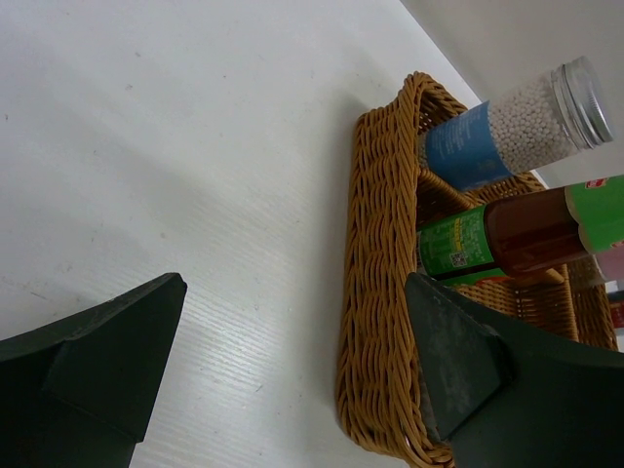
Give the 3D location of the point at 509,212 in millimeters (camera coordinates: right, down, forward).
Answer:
(126, -17, 232)

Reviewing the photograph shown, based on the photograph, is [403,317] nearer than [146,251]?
No

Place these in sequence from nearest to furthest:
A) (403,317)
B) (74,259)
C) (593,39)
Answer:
(74,259), (403,317), (593,39)

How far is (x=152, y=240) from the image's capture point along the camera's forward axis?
198 mm

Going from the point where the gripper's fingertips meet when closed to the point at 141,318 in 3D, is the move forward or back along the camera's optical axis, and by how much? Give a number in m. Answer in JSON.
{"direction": "back", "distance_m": 0.034}

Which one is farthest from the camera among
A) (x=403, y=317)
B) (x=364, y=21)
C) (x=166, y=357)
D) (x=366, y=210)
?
(x=364, y=21)

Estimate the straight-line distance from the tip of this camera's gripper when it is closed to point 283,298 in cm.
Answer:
9.3

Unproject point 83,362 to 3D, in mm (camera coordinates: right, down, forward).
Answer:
(-51, 28, 86)

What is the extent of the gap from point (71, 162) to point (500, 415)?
200mm

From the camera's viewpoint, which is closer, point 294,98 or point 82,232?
point 82,232

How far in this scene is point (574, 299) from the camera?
0.48m

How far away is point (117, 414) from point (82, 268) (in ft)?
0.32

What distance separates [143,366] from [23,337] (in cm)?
3.8

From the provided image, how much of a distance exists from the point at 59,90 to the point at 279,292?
0.16 metres

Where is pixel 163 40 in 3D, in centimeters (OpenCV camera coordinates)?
(-8.8, -12.4, 23.4)

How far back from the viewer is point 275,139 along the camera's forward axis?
27.2cm

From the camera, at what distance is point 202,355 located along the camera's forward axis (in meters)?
0.20

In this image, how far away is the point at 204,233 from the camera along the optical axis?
217 millimetres

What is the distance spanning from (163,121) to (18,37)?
0.242 feet

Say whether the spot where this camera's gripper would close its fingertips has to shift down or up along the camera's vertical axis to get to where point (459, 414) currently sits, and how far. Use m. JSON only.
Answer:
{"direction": "down", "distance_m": 0.029}

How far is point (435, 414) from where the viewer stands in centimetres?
11.7

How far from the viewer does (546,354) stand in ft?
0.22

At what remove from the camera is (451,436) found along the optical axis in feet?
0.34

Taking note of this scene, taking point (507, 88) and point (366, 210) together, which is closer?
point (366, 210)

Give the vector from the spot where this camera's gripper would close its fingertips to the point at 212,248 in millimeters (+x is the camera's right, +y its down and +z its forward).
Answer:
(-48, -12, 69)

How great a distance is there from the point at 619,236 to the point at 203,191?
9.03 inches

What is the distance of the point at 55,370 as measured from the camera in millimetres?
77
